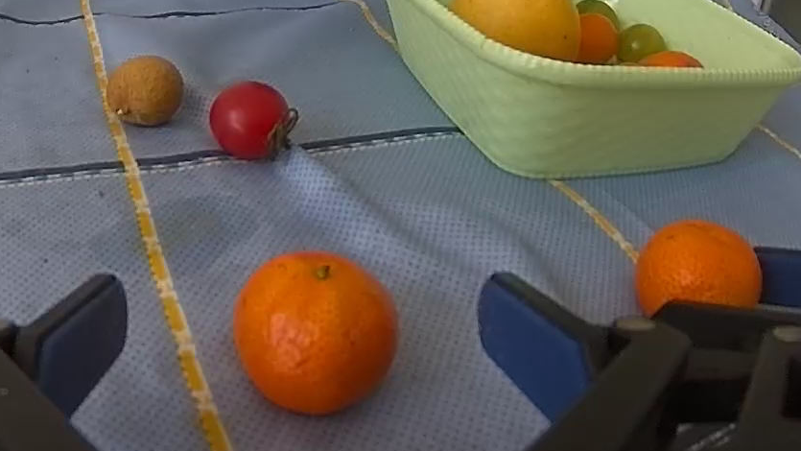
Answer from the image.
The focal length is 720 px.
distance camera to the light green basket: 23.9 cm
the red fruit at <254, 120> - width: 2.8 cm
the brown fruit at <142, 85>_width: 2.9 cm
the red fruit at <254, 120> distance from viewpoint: 24.6 cm
